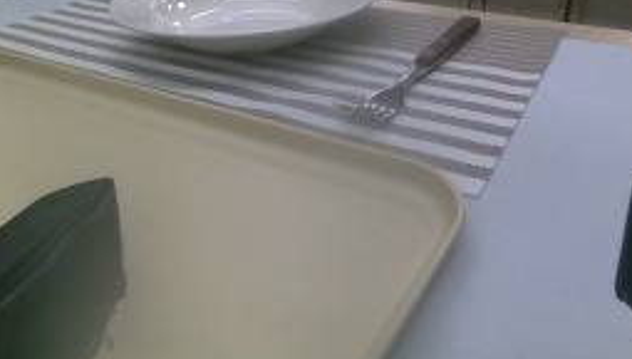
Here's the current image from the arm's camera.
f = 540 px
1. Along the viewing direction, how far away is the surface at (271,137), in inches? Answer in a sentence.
The surface at (271,137) is at a depth of 11.0 in.
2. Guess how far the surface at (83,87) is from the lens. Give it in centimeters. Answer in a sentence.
The z-distance from the camera to the surface at (83,87) is 34.8 cm.
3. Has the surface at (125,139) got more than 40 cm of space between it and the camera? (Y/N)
N
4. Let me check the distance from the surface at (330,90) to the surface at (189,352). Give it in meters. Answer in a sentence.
distance from the surface at (330,90) to the surface at (189,352) is roughly 0.207 m
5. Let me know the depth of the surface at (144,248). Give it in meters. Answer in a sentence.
The camera is separated from the surface at (144,248) by 0.220 m.
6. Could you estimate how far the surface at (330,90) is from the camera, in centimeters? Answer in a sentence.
The distance between the lens and the surface at (330,90) is 34.2 cm.
